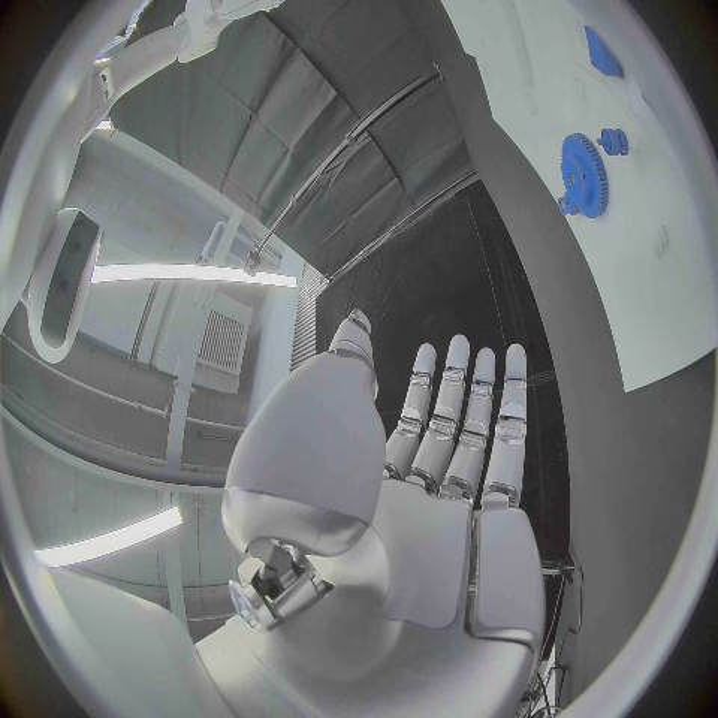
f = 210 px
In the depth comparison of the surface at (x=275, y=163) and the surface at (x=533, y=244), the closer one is the surface at (x=533, y=244).
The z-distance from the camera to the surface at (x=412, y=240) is 98.1 centimeters.
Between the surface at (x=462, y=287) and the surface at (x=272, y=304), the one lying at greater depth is the surface at (x=272, y=304).
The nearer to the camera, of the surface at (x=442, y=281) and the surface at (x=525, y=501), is the surface at (x=525, y=501).
